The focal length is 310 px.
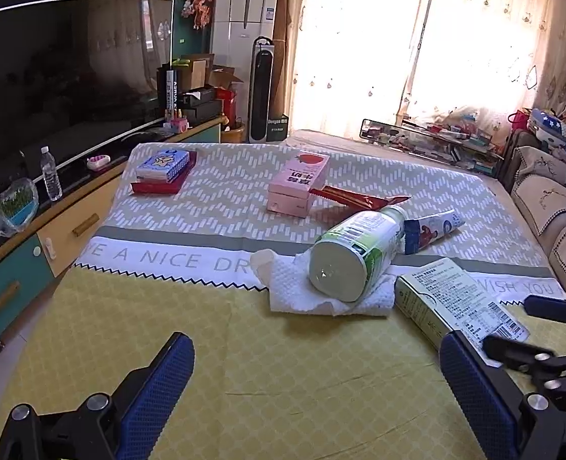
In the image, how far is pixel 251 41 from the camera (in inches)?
85.10

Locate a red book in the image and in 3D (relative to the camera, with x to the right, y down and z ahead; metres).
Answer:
[162, 187], at (-0.162, -0.058, 0.396)

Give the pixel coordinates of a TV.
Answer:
[57, 90]

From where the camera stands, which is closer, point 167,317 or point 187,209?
point 167,317

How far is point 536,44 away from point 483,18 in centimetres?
56.1

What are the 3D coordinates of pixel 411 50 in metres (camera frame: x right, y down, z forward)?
(1.069, -1.594, 2.240)

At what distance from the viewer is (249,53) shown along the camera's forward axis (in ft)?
7.24

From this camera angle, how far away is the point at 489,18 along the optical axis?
5.859ft

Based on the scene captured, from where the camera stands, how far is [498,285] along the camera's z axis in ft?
0.95

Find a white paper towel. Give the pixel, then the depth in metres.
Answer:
(312, 294), 0.243 metres

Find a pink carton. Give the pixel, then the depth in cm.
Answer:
[298,182], 36.6 cm

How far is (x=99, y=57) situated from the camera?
4.108 feet

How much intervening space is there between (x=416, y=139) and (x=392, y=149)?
0.809 ft

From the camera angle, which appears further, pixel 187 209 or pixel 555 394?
pixel 187 209

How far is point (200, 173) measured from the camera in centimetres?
45.6

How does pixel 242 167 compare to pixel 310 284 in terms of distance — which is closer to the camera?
pixel 310 284

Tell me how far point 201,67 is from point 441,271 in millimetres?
2096

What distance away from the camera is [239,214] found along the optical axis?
1.209 feet

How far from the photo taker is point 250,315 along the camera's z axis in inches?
9.66

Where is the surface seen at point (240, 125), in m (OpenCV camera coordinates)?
(-0.356, -0.855, 2.437)

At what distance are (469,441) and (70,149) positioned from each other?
1768 mm
